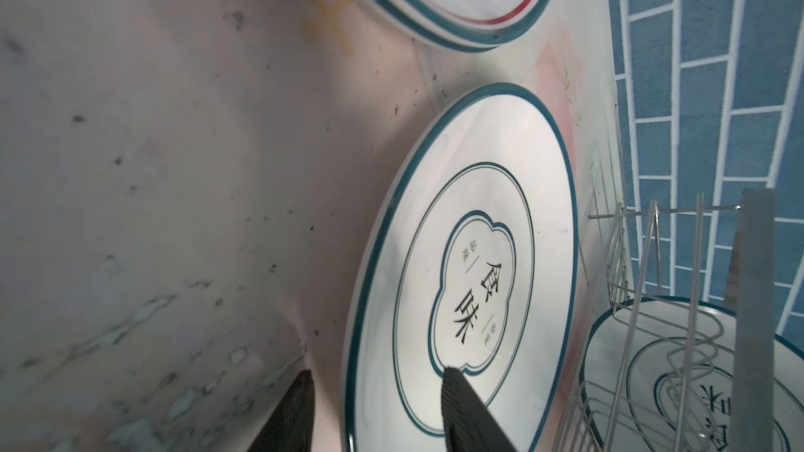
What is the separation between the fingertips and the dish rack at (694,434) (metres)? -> Close to 0.316 meters.
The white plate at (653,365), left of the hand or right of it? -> The answer is right.
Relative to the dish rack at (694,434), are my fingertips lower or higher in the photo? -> In the photo, the fingertips appear higher than the dish rack at (694,434).
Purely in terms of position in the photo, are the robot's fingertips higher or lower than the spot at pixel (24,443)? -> In the photo, the robot's fingertips appear higher than the spot at pixel (24,443).
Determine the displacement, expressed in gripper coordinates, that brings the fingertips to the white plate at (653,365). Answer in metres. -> It's 0.250 meters right, 0.150 meters down and 0.118 meters forward in the gripper's frame.
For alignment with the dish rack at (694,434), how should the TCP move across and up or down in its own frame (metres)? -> The alignment correction needed for the dish rack at (694,434) in the gripper's own frame is 0.256 meters right and 0.169 meters down.
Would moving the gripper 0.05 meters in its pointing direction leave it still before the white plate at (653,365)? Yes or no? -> Yes
